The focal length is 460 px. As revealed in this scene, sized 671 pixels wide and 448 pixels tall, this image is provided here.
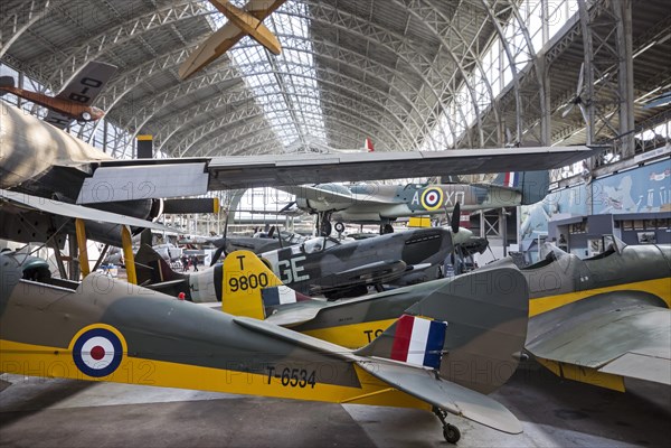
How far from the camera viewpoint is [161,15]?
23375 mm

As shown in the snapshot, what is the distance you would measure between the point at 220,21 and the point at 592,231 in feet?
85.2

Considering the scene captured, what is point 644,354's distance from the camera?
3361 mm

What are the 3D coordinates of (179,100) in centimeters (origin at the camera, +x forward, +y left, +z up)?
(3628, 1241, 983)

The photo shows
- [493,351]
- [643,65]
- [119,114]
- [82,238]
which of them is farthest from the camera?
[119,114]

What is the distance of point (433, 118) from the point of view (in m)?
34.9

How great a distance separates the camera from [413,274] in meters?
10.0

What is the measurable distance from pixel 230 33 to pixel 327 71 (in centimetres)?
2053

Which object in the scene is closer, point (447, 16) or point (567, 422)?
point (567, 422)

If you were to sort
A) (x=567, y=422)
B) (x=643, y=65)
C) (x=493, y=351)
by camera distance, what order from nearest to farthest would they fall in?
(x=493, y=351)
(x=567, y=422)
(x=643, y=65)

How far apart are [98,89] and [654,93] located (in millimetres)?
21588

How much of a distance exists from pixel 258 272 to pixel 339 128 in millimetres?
49725

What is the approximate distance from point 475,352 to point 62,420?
361cm

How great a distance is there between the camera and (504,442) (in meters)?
3.61

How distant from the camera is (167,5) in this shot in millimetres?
23047

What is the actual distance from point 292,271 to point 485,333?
639 cm

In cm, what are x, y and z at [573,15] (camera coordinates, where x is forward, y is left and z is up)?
(1495, -779, 683)

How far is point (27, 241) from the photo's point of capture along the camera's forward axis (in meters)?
5.93

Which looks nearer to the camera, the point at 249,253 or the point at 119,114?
the point at 249,253

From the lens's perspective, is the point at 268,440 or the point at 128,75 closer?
the point at 268,440

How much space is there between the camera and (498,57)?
2234 centimetres

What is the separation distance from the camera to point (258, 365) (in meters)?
3.25

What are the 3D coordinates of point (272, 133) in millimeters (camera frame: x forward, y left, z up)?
(57438, 7955, 11335)
